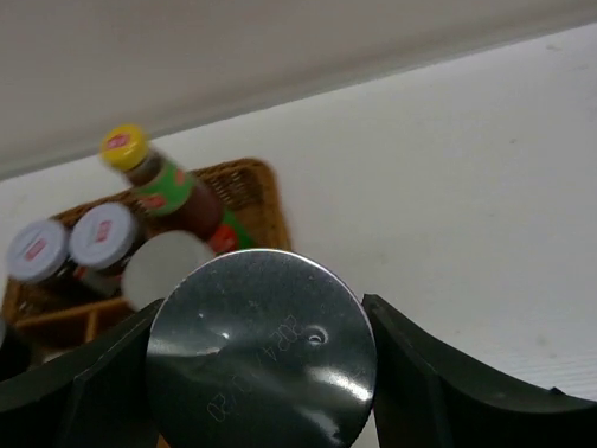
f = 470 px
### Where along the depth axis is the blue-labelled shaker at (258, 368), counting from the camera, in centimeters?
Around 10.7 centimeters

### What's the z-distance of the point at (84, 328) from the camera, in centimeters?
Around 43.2 centimeters

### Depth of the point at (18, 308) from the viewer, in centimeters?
Around 44.4 centimeters

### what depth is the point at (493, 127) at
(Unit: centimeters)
Around 48.6 centimeters

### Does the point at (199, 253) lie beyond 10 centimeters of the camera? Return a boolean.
True

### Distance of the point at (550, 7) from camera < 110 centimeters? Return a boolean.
True

